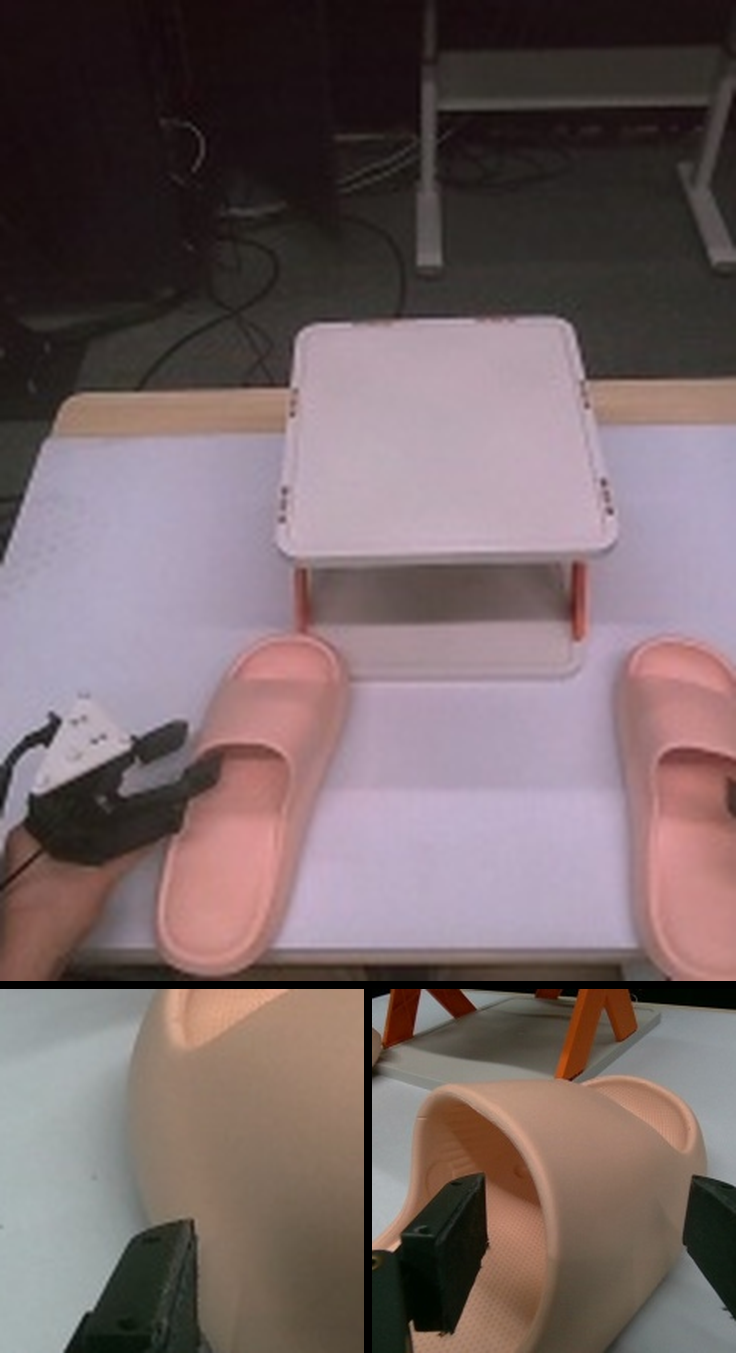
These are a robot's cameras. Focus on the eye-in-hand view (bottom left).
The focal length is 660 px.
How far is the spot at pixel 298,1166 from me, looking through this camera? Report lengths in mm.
88 mm, roughly.
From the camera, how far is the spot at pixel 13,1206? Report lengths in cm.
Depth: 17 cm.
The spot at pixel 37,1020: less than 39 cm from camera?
yep
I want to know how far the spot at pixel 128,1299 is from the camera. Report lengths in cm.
Approximately 8 cm.
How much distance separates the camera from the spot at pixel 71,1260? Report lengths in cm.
Approximately 15 cm.
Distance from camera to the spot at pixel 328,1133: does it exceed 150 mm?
nope
